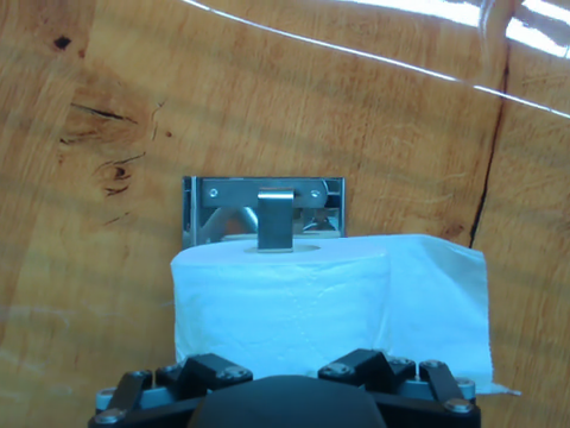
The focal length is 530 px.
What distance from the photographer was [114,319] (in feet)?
1.134

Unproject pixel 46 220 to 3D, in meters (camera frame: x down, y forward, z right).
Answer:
(0.004, 0.344, -0.151)

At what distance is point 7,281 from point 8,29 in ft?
0.520

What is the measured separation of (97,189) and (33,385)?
131 millimetres

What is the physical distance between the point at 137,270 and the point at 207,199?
65mm

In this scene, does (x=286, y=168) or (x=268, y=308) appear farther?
(x=286, y=168)

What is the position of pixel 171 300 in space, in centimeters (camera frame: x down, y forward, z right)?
(5.5, 34.6, -7.3)

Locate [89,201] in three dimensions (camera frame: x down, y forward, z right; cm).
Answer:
(-0.8, 34.4, -12.4)

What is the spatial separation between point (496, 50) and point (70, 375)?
344mm

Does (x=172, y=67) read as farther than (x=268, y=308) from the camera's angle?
Yes

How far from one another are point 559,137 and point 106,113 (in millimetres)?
293

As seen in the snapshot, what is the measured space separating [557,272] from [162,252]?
0.257 meters

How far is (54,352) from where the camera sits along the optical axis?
345 millimetres

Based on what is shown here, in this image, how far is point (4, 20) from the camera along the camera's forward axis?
0.341 meters

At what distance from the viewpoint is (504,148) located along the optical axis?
0.347m

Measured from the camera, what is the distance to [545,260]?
1.144 feet

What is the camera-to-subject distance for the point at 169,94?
344 millimetres

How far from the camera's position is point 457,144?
347 millimetres

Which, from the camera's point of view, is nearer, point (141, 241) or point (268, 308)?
point (268, 308)

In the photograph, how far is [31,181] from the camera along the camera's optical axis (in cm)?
34.4

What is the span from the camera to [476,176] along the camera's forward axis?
34.7 centimetres
